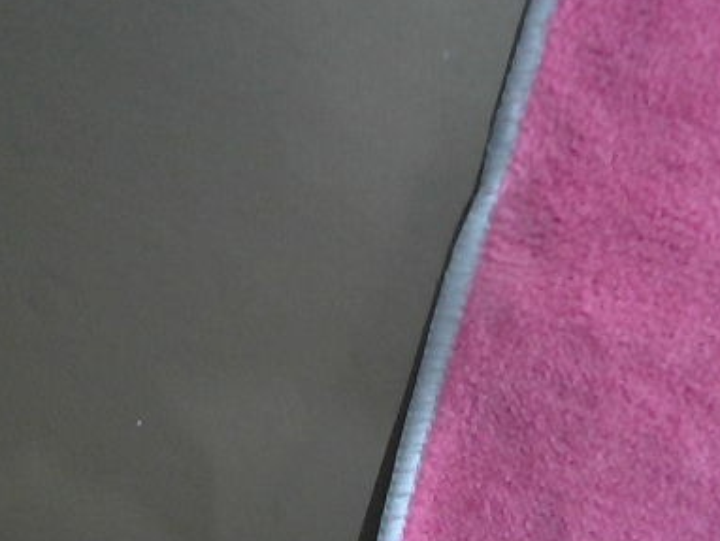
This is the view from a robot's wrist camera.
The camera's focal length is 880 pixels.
- depth of the pale stitched edging located at [455, 308]: 19.9 centimeters
- point-to-point distance the pale stitched edging located at [455, 308]–the surface at [306, 174]: 4.5 centimeters
- lens-to-surface at [438, 46] distance: 19.8 centimeters
